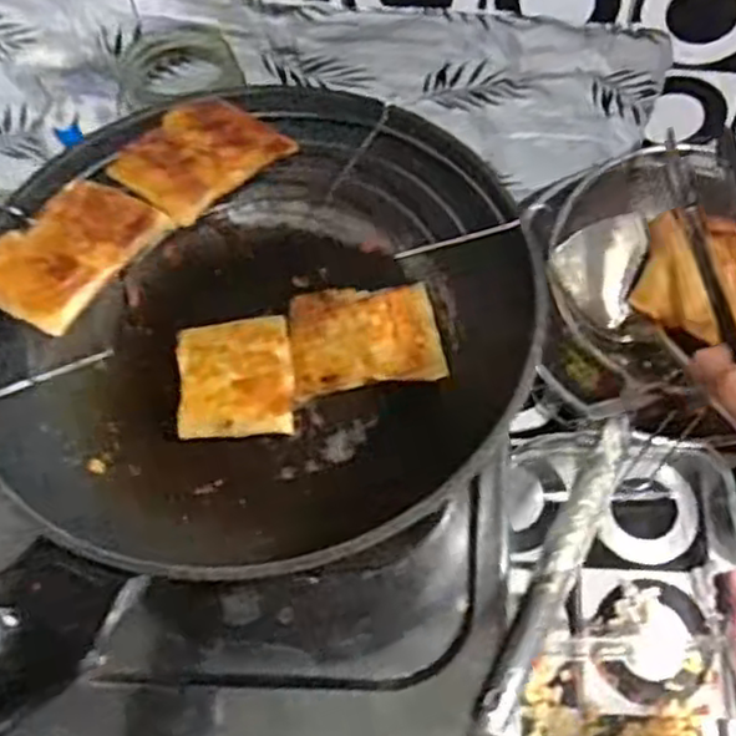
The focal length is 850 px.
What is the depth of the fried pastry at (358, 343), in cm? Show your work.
Edges: (290, 354), (438, 329)
Actual span ≈ 9.4 cm
Apparent span = √((438 − 290)² + (354 − 329)²) = 150 px
Depth = focal length × actual span ÷ apparent span = 850 × 9.4 ÷ 150 = 53.3 cm
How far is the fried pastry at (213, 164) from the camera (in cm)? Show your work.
Edges: (106, 172), (297, 146)
Actual span ≈ 11.1 cm
Apparent span = √((297 − 106)² + (172 − 146)²) = 193 px
Depth = focal length × actual span ÷ apparent span = 850 × 11.1 ÷ 193 = 48.9 cm
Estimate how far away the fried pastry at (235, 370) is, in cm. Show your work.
Edges: (235, 321), (235, 439)
Actual span ≈ 7.0 cm
Apparent span = 439 − 321 = 118 px
Depth = focal length × actual span ÷ apparent span = 850 × 7.0 ÷ 118 = 50.4 cm
